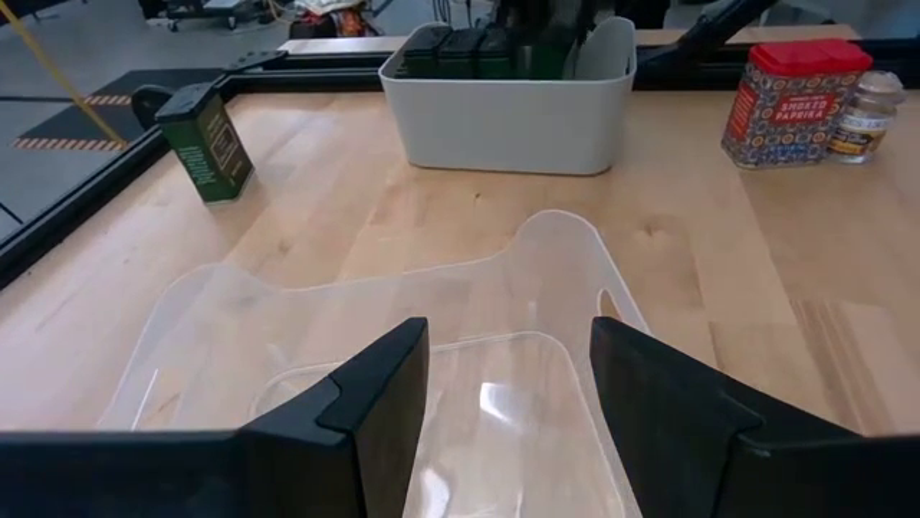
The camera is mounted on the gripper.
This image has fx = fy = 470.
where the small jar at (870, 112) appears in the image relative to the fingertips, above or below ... above
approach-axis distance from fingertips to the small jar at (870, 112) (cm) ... 25.3
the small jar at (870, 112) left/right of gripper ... right
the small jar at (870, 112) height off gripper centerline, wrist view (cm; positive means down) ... -4.4
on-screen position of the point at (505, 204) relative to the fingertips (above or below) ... above
